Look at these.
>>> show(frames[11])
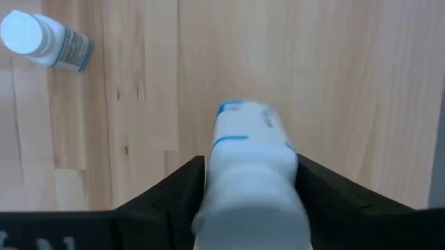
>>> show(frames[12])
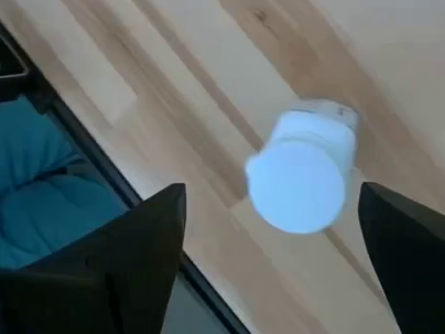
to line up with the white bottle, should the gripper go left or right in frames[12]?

right

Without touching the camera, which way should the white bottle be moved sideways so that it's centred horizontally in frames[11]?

right

